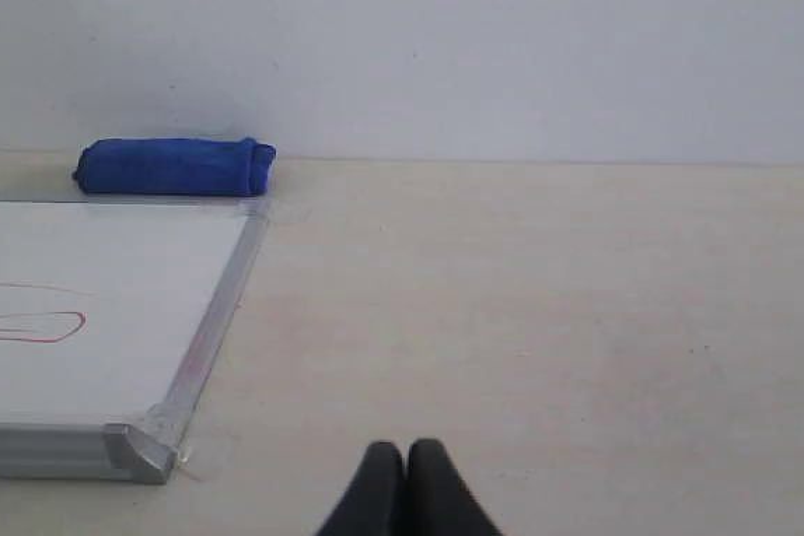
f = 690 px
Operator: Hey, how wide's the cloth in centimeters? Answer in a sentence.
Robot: From the image, the width of the cloth is estimated at 5.0 centimetres.
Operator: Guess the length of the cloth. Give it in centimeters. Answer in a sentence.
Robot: Along its longest axis, the cloth measures 16.0 centimetres.
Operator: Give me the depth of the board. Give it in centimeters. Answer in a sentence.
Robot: The depth at the board is 44.1 centimetres.
